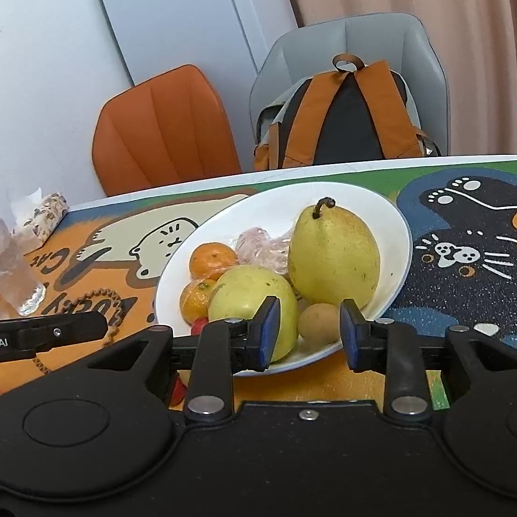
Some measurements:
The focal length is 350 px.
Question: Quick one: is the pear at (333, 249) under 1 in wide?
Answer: no

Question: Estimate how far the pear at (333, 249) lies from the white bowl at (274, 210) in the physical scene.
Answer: It's about 0.153 m.

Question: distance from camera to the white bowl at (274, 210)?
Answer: Maybe 0.338 m.

